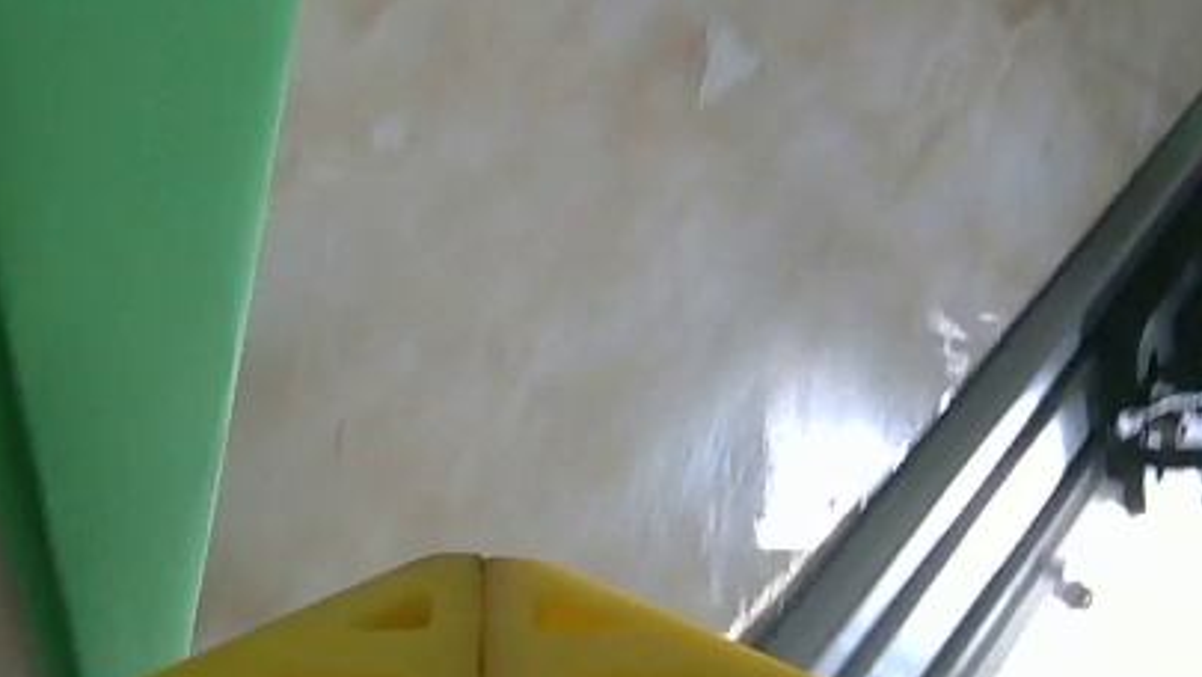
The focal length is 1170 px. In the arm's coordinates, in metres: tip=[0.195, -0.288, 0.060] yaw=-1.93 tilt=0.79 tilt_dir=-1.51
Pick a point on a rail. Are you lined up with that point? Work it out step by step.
Rail: pixel (1037, 331)
Spot straight below the gripper: (190, 451)
Gap right in the picture ≈ 0.218 m
Gap up in the picture ≈ -0.027 m, ignoring height (the point only appears above the landing spot because of the viewpoint)
Picture right, in the arm's axes = (cos(yaw), sin(yaw)) = (cos(-1.93), sin(-1.93)) = (-0.352, -0.936)
Picture up, in the arm's axes = (-sin(yaw), cos(yaw)) = (0.936, -0.352)
Move = gap right * picture right + gap up * picture up = 0.218 * (-0.352, -0.936) + (-0.027) * (0.936, -0.352) = (-0.102, -0.195) m
New position = tip + move = (0.195, -0.288) + (-0.102, -0.195) = (0.093, -0.483) m
Distance to move = sqrt((-0.102)^2 + (-0.195)^2) = 0.220 m
Lined up (within 0.02 m)? 0.220 >= 0.02, so no
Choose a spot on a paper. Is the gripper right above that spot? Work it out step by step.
Paper: pixel (111, 4)
Spot straight below the gripper: (190, 451)
Gap right in the picture ≈ -0.008 m
Gap up in the picture ≈ 0.048 m
Picture right, in the arm's axes = (cos(yaw), sin(yaw)) = (cos(-1.93), sin(-1.93)) = (-0.352, -0.936)
Picture up, in the arm's axes = (-sin(yaw), cos(yaw)) = (0.936, -0.352)
Move = gap right * picture right + gap up * picture up = -0.008 * (-0.352, -0.936) + 0.048 * (0.936, -0.352) = (0.048, -0.009) m
New position = tip + move = (0.195, -0.288) + (0.048, -0.009) = (0.243, -0.297) m
Distance to move = sqrt(0.048^2 + (-0.009)^2) = 0.049 m
Lined up (within 0.02 m)? 0.049 >= 0.02, so no
